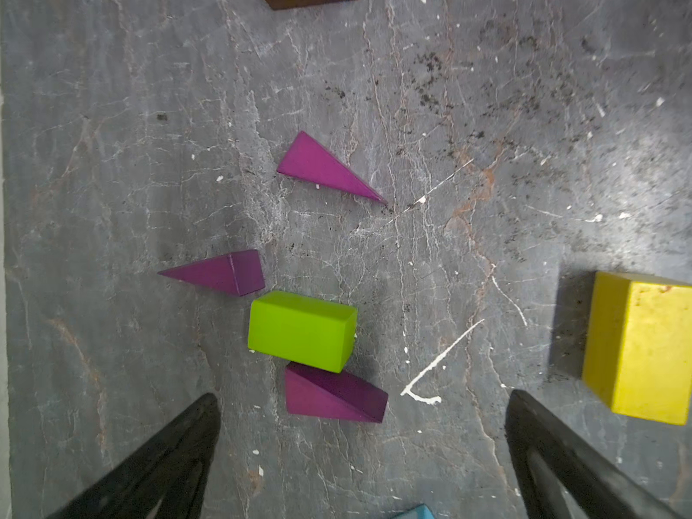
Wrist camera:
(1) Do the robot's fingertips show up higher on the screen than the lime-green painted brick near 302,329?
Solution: No.
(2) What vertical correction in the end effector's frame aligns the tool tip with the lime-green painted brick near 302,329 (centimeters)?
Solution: The gripper should go 2.7 cm down.
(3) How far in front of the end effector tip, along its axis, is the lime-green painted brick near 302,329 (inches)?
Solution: The lime-green painted brick near 302,329: 2.7 in.
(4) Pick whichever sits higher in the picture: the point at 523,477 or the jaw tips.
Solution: In the picture, the jaw tips appear higher than the point at 523,477.
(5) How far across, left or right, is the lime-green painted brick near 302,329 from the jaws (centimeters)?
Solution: Something like 3.6 cm to the left.
